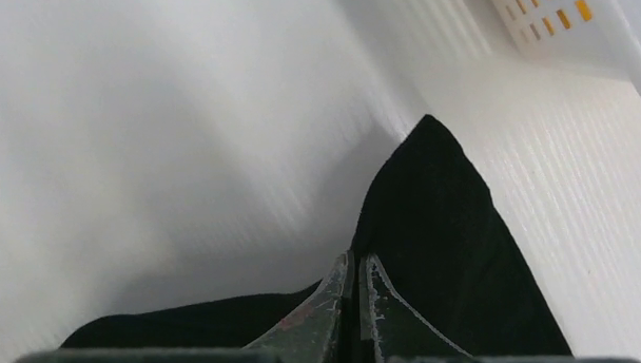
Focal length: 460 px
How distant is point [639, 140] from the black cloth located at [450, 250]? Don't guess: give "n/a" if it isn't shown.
10.5cm
